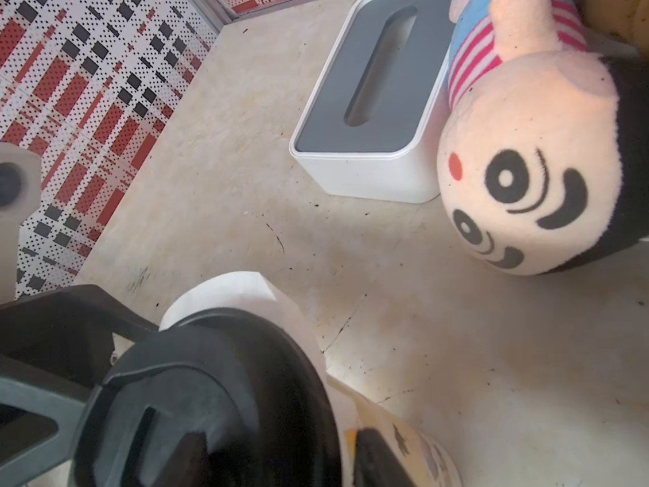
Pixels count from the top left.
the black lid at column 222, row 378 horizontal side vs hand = left
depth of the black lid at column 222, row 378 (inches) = 4.0
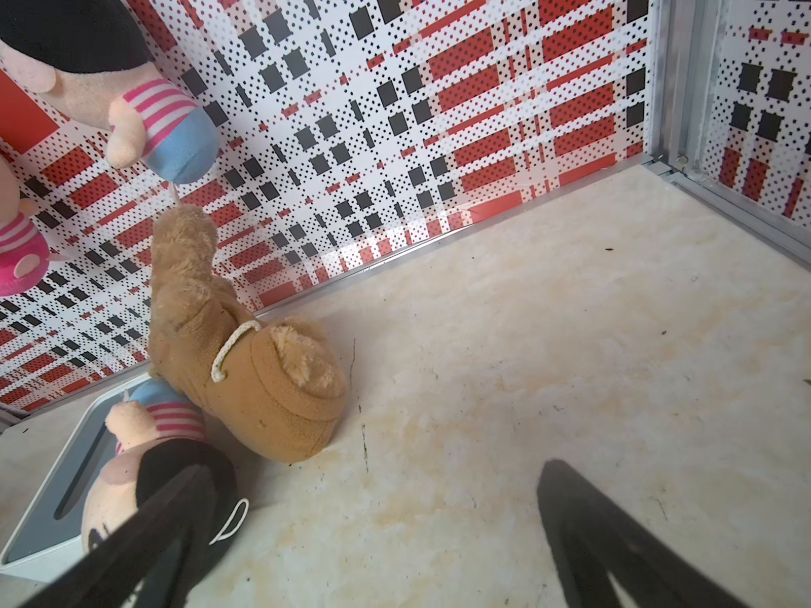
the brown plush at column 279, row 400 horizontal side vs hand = left
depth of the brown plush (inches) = 10.3
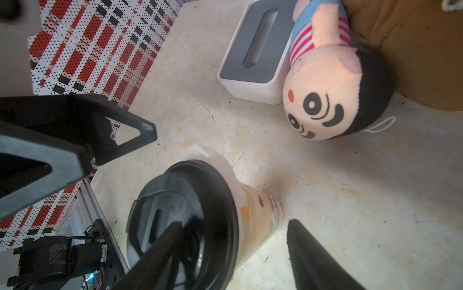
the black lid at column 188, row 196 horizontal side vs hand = left
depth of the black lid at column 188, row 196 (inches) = 4.0
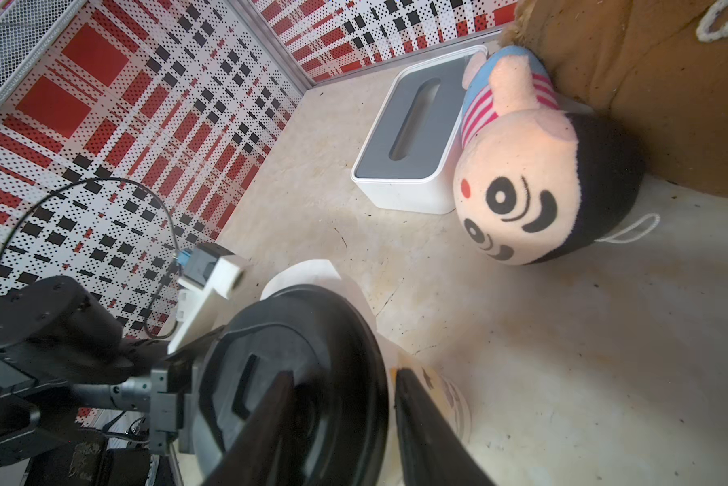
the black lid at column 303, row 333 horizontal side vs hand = left
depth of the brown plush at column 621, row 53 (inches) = 7.0
